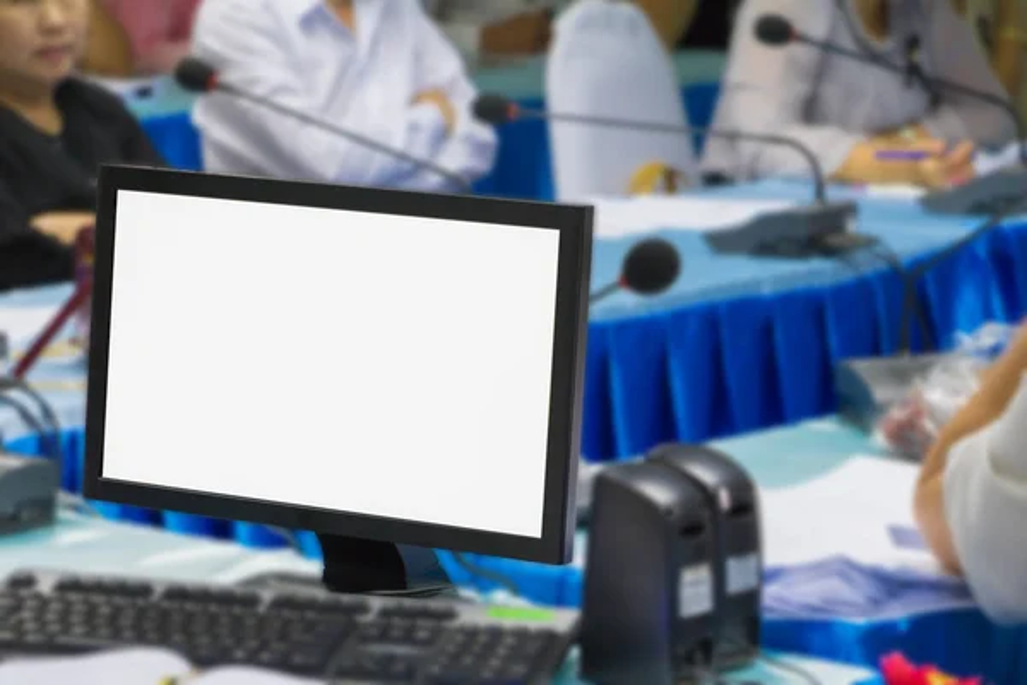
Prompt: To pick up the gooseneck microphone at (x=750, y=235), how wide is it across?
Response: 0.5 feet

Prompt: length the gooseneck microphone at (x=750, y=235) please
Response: 1.7 feet

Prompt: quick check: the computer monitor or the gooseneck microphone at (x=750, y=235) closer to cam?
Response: the computer monitor

